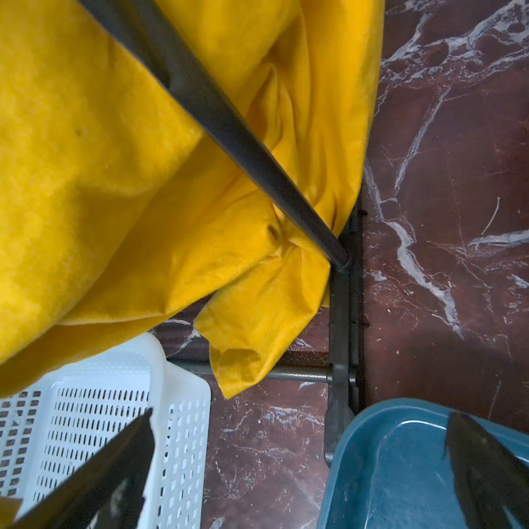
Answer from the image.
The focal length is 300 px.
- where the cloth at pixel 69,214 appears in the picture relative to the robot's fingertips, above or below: above
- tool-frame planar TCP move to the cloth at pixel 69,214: left 8 cm, up 6 cm
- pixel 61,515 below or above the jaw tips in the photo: below
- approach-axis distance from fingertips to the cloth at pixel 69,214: 3 cm
